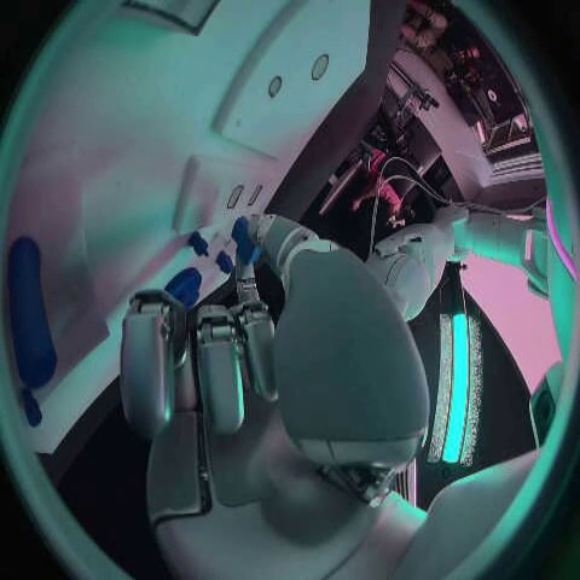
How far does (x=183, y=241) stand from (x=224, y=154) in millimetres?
73

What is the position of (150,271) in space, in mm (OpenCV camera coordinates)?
(-113, -13, 109)

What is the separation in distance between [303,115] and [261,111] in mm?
68

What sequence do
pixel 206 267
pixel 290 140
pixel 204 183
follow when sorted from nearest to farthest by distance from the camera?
pixel 204 183 < pixel 290 140 < pixel 206 267

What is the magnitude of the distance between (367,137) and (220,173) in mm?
614

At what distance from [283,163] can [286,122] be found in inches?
2.50

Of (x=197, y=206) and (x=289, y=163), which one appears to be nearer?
(x=197, y=206)

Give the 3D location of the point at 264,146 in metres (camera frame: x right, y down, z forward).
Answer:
(-0.019, -0.103, 0.124)

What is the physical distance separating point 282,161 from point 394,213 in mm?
1798

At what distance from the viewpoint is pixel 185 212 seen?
0.102 meters

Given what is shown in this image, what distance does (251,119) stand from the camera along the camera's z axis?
0.089 m

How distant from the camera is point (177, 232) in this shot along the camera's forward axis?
11.1 centimetres

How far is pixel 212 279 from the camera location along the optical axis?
0.263 metres

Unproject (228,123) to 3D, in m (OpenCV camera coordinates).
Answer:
(-0.035, -0.082, 0.077)

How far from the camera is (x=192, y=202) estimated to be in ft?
0.335

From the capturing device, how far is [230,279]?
1.201 feet

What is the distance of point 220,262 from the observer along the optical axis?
226mm

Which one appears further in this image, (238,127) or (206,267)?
(206,267)

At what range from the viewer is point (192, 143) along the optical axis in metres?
0.073

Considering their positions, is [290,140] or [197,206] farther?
[290,140]

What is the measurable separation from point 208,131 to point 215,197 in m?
0.050

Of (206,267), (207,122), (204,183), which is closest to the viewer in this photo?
(207,122)

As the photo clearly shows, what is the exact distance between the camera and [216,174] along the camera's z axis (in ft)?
0.346
